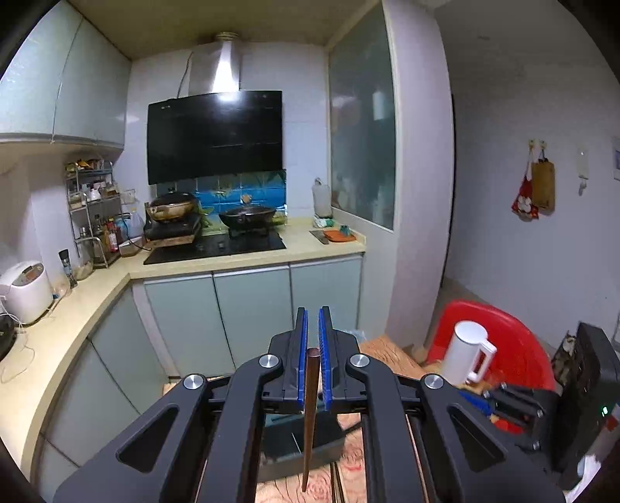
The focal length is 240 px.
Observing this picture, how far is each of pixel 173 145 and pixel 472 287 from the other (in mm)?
2669

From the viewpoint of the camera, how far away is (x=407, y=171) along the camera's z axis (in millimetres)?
826

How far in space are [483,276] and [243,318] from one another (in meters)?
2.036

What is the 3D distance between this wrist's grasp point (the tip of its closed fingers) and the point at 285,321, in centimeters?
113.9

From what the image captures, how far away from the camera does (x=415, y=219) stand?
90.6 cm

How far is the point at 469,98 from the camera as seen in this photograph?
1447 mm

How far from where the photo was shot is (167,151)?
3.691 ft

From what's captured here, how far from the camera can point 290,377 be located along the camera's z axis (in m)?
0.073

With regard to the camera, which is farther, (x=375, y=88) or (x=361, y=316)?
(x=361, y=316)

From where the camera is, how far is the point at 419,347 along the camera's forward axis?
3.984 ft

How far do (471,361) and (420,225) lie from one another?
0.584m

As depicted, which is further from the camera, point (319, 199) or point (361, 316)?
point (319, 199)

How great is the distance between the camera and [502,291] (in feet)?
5.151

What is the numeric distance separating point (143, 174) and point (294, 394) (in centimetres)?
168.0

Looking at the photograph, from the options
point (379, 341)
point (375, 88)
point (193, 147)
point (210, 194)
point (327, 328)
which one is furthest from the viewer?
point (210, 194)

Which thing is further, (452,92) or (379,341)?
(452,92)

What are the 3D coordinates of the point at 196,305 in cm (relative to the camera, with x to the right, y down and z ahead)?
(-54.6, 23.4, 105.0)

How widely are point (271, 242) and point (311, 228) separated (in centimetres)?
35.0

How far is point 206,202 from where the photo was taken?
1.413m

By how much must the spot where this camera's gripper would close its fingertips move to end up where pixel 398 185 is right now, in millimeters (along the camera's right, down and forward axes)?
(347, -312, 724)

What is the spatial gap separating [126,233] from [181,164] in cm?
54.3

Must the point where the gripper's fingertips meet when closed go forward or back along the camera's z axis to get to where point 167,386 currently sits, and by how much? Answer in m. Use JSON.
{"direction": "forward", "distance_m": 0.343}

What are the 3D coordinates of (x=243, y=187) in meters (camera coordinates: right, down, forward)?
(-0.424, -0.444, 1.454)

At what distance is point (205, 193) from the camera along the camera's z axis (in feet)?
4.571

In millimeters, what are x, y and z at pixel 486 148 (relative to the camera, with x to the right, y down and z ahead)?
(1529, -938, 1483)

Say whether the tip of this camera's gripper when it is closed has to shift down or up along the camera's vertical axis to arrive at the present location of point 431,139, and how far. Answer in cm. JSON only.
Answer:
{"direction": "up", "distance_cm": 51.8}

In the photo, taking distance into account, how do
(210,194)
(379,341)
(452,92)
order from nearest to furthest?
(379,341)
(210,194)
(452,92)
